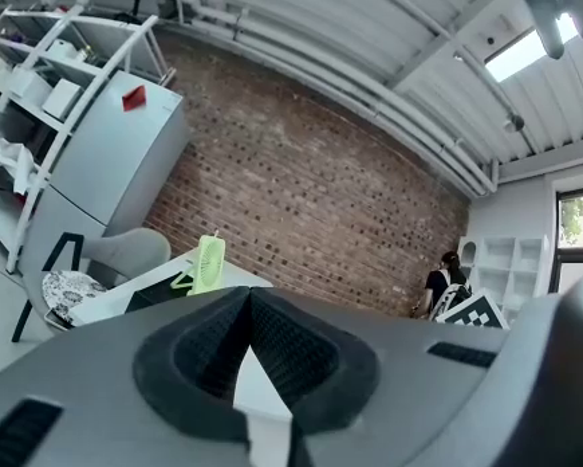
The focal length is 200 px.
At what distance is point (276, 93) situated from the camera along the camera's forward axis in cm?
162.4

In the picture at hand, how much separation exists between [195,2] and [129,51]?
91.4 centimetres

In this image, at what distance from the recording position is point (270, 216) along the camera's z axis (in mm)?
1674

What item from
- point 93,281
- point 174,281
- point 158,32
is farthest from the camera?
point 158,32

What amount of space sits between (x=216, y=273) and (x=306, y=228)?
1309 mm

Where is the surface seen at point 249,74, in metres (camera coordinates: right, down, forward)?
(-0.343, -1.513, 1.533)

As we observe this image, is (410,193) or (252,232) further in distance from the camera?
(410,193)

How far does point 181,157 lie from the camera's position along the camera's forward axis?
1.413 metres

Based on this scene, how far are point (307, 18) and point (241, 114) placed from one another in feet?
3.722

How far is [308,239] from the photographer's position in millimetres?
1790

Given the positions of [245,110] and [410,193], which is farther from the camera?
[410,193]

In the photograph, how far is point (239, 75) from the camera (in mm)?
1502

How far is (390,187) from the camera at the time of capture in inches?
80.45

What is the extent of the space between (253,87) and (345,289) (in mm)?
2066

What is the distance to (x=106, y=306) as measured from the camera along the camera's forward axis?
0.311m

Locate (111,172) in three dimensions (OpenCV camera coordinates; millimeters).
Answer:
(-941, -285, 773)

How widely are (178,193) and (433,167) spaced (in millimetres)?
2853

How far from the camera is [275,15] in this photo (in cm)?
124.4

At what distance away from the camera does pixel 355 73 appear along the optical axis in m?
1.375

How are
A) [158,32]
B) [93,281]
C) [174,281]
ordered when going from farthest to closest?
[158,32] > [93,281] > [174,281]

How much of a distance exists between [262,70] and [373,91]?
110.9 cm

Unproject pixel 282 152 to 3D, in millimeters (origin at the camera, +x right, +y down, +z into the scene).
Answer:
(-65, -701, 1672)

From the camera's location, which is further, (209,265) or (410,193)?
(410,193)
